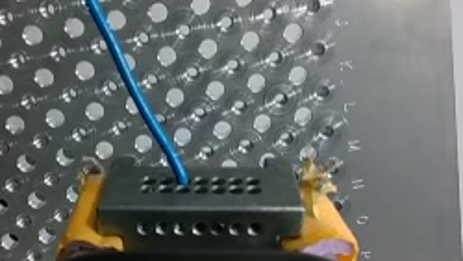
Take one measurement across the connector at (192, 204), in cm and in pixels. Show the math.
Actual span ~ 4.5 cm
Edge pixels: (99, 204), (302, 206)
Span in pixels = sqrt((302 - 99)**2 + (206 - 204)**2) = 203 px
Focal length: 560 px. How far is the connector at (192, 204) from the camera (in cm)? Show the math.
Distance = focal length * actual span / span in pixels = 560 * 4.5 / 203 = 12.4 cm
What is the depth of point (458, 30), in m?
0.270
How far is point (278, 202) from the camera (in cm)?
12.3
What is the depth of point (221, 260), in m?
0.092
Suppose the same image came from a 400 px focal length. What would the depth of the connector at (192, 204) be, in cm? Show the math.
Distance = focal length * actual span / span in pixels = 400 * 4.5 / 203 = 8.9 cm
